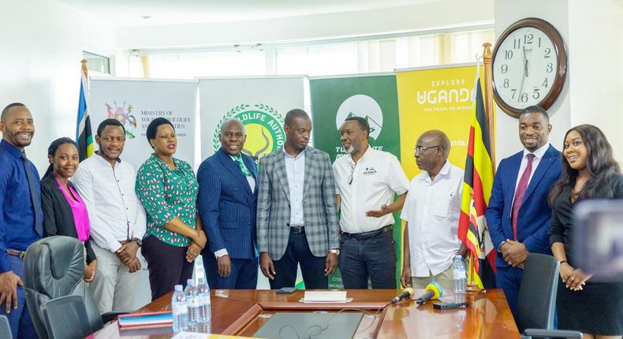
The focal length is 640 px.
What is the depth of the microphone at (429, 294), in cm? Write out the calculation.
Edges: (418, 304), (439, 283)
True size parallel to the image plane ≈ 14.3 cm
Size in the image = √((439 − 418)² + (304 − 283)²) = 30 px
Distance = focal length × true size / size in the image = 640 × 14.3 / 30 = 305.1 cm
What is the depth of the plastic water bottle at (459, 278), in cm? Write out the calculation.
Edges: (458, 254), (461, 302)
True size parallel to the image plane ≈ 24.2 cm
Size in the image = √((461 − 458)² + (302 − 254)²) = 48 px
Distance = focal length × true size / size in the image = 640 × 24.2 / 48 = 322.7 cm
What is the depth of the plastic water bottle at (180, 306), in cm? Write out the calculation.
Edges: (178, 284), (181, 332)
True size parallel to the image plane ≈ 19.5 cm
Size in the image = √((181 − 178)² + (332 − 284)²) = 48 px
Distance = focal length × true size / size in the image = 640 × 19.5 / 48 = 260.0 cm
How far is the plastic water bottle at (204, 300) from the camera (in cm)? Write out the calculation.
Edges: (201, 277), (206, 323)
True size parallel to the image plane ≈ 19.8 cm
Size in the image = √((206 − 201)² + (323 − 277)²) = 46 px
Distance = focal length × true size / size in the image = 640 × 19.8 / 46 = 275.5 cm
